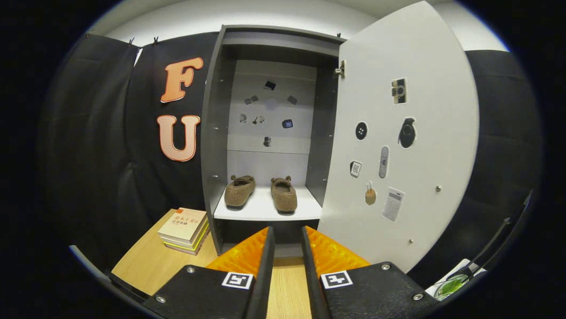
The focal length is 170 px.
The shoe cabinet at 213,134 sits 0.46 m from the camera.
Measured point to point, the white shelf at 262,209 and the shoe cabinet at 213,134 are 0.30 m apart.
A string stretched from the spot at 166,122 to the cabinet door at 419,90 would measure 1.05 m.
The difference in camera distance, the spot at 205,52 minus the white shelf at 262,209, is 0.17 m.
